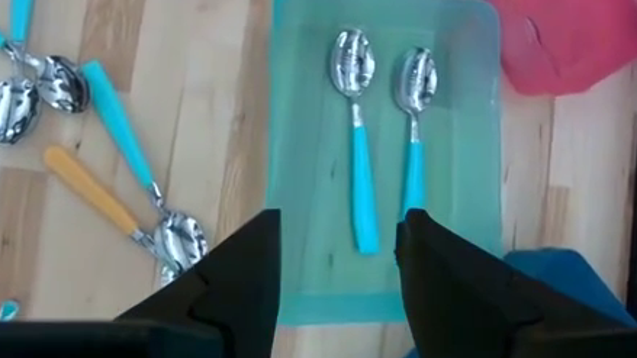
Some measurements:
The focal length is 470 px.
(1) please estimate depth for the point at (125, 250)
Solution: Estimated at 381 mm.
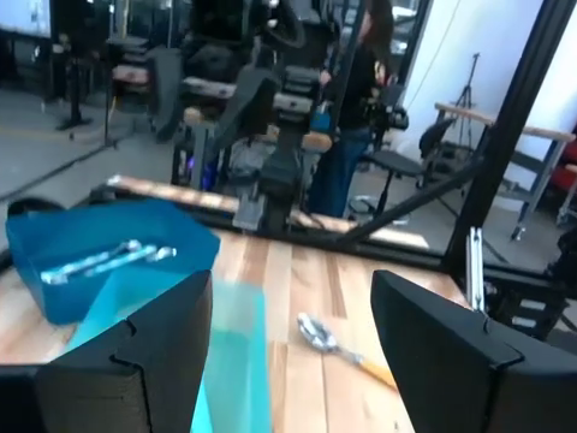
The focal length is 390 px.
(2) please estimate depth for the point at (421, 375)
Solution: Estimated at 83 mm.
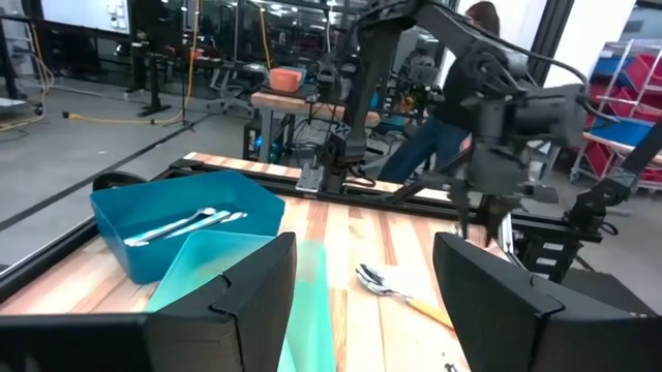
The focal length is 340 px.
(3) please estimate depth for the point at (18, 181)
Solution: Estimated at 2210 mm.
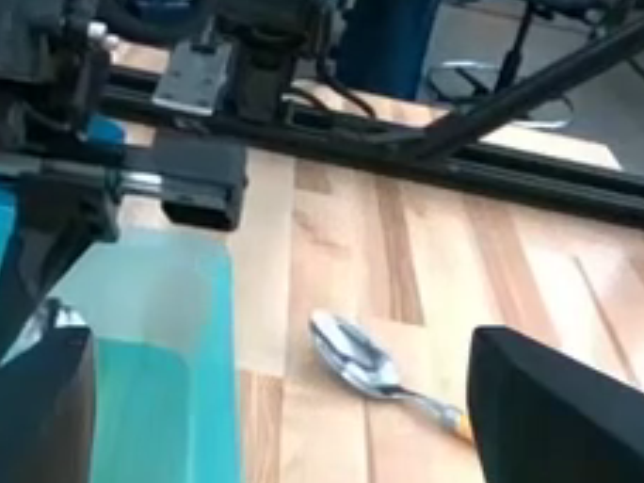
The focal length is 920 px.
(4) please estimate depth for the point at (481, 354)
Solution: Estimated at 106 mm.
